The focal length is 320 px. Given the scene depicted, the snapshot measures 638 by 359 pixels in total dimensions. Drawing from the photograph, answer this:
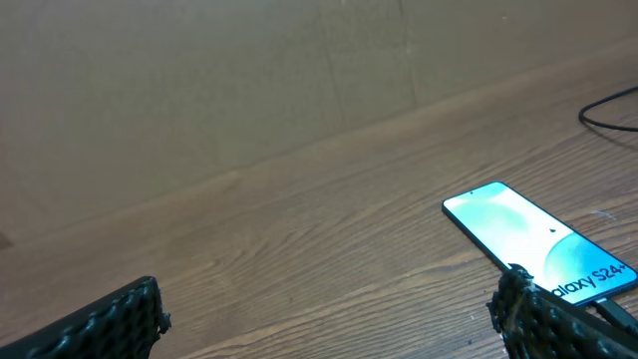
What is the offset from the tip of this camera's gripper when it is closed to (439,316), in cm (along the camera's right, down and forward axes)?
(9.6, 7.5, 16.3)

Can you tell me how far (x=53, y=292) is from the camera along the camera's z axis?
17.19 inches

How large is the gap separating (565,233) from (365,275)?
0.180 m

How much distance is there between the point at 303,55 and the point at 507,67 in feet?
1.357

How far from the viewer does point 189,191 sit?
59.4 centimetres

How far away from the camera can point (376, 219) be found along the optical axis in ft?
1.255

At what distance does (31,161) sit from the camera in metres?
0.550

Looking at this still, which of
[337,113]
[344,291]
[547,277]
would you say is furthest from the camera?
[337,113]

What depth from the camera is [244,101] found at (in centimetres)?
57.6

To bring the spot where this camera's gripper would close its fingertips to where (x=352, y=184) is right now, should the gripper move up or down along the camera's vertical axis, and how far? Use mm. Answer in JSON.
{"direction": "up", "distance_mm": 28}

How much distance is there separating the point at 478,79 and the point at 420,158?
0.964 ft

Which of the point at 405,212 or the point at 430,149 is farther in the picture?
the point at 430,149

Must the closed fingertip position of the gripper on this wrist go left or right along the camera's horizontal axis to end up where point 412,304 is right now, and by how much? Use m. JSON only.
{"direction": "right", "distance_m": 0.079}

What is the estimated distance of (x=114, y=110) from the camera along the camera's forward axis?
54.1 centimetres

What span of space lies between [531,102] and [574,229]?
328mm

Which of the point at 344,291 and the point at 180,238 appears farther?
the point at 180,238

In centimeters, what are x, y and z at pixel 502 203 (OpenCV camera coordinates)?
(18.9, 2.4, 33.3)

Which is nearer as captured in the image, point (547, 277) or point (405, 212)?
point (547, 277)

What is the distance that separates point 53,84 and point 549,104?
78.8 centimetres

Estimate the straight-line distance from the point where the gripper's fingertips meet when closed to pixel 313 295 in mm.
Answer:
229

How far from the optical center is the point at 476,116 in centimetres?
54.2

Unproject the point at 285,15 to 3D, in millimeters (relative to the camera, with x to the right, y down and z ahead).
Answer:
(-57, -273, 533)

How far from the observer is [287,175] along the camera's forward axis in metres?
0.543

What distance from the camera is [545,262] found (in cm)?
26.4

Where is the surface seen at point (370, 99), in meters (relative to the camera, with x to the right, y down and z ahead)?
(0.096, -0.156, 0.619)

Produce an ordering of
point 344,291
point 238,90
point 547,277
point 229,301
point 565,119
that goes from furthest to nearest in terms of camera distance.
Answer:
point 238,90
point 565,119
point 229,301
point 344,291
point 547,277

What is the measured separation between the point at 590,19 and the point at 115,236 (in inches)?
38.16
